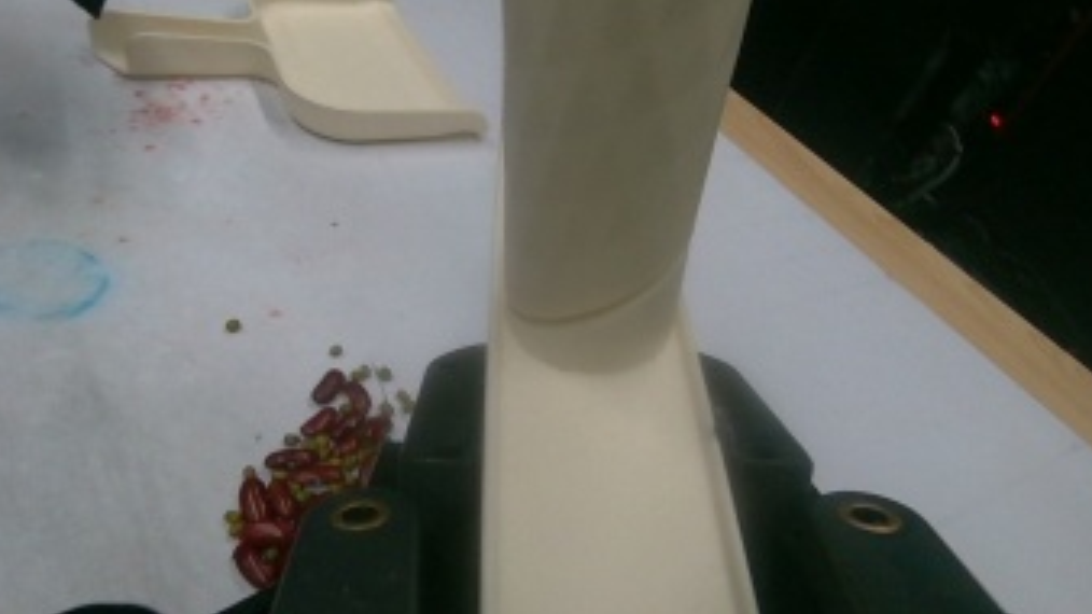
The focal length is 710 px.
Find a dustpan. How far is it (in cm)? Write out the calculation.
Position in the image: (331, 50)
Endpoints: (114, 69), (434, 69)
Size in the image = 434 − 114 = 320 px
Real size ≈ 17.3 cm
Depth = focal length × real size / size in the image = 710 × 17.3 / 320 = 38.4 cm
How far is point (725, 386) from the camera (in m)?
0.094
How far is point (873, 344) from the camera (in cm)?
33.6
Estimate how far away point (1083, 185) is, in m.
1.454
